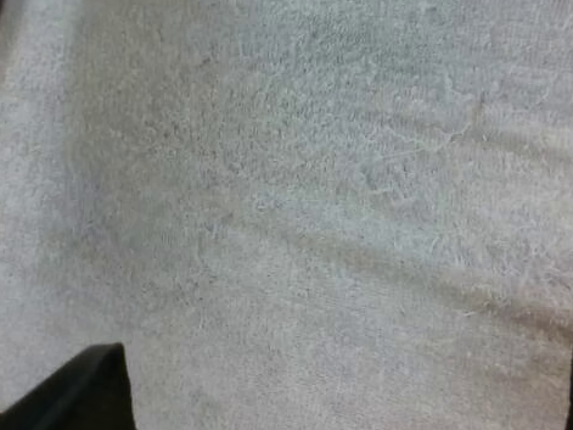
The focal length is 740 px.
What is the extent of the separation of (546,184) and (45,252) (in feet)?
0.981

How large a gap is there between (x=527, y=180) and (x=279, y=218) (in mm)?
136

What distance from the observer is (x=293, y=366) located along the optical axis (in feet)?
1.294

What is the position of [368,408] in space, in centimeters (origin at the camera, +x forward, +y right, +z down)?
(37.4, 4.1, 9.8)

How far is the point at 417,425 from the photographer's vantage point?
0.363 metres

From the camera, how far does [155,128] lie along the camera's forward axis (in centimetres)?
46.2

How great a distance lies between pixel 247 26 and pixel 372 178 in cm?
12.2

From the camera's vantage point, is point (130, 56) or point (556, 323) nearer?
point (556, 323)

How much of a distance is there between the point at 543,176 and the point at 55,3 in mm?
328

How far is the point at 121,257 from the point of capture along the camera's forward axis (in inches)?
17.71

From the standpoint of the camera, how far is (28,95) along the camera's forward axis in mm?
498

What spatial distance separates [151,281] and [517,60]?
0.777 feet

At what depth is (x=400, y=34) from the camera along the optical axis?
38.9cm

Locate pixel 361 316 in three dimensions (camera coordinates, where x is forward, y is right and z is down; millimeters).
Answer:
(385, 39, 53)

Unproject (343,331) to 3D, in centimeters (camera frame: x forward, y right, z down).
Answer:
(38.7, 3.0, 6.1)

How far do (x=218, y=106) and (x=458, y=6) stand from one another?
15.1cm

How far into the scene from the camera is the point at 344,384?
0.381m

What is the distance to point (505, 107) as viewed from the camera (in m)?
0.360

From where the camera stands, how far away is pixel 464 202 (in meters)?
0.370
